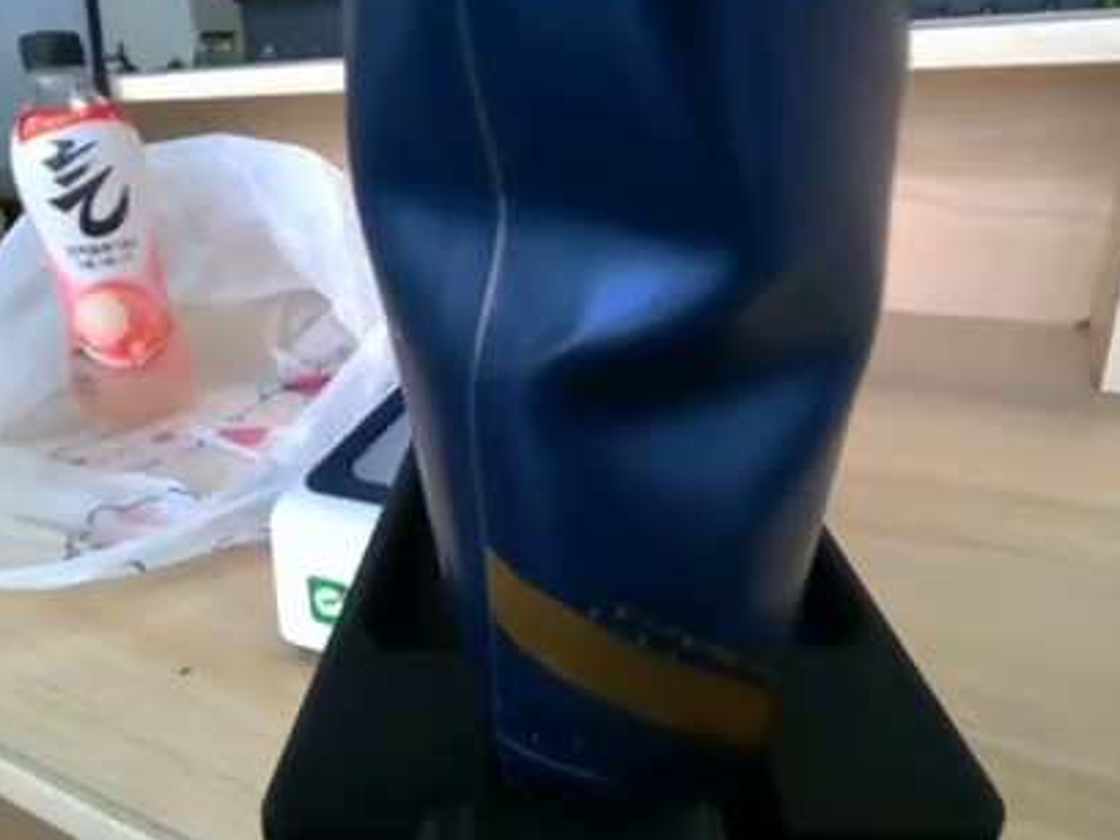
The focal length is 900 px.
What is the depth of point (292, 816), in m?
0.066
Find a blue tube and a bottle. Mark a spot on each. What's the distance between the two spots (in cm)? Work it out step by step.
Blue tube: pixel (668, 314), depth ≈ 5.2 cm
Bottle: pixel (75, 141), depth ≈ 47.4 cm
Gap across the image ≈ 28.1 cm
Depth gap = 47.4 - 5.2 = 42.2 cm
Straight-line distance = √(gap across the image² + depth gap²) = √(28.1² + 42.2²) = 50.7 cm
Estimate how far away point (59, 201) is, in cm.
48.0
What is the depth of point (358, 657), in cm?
8.0
